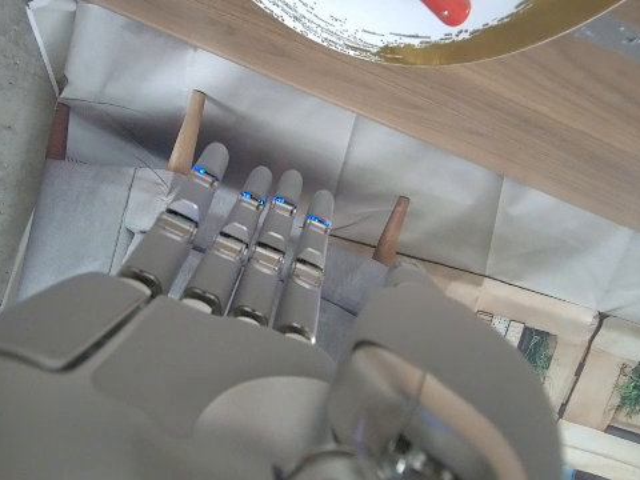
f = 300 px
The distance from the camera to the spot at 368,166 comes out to 48.0 cm.
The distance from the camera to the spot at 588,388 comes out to 55.2 cm.
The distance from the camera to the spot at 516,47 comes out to 20.1 cm.
